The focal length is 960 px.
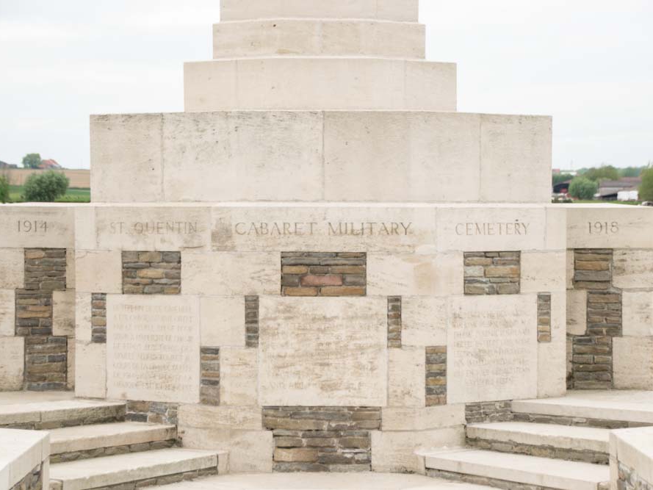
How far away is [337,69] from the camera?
9.44 metres

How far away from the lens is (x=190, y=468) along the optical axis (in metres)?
8.09

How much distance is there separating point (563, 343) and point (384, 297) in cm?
189

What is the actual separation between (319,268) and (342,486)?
1852 millimetres

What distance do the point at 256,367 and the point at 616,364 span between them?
366 centimetres

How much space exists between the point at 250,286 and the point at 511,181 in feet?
9.09

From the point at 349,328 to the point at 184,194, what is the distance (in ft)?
6.78

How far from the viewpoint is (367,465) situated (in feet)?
27.3

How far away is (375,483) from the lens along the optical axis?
795 centimetres

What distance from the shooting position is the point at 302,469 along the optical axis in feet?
27.2

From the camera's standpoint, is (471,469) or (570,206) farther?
(570,206)

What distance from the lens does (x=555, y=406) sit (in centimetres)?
854

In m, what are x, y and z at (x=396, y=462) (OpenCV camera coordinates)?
(0.61, 1.89, 8.31)

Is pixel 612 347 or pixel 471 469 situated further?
pixel 612 347

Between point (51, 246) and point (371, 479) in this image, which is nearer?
point (371, 479)

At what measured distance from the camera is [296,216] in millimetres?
8348

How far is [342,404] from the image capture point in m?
8.33

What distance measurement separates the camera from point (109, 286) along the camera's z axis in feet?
28.8

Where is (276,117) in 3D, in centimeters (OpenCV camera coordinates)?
(-46, -117, 877)

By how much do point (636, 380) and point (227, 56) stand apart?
17.3 feet

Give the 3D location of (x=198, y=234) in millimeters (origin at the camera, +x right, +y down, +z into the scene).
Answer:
(-1134, -91, 8508)
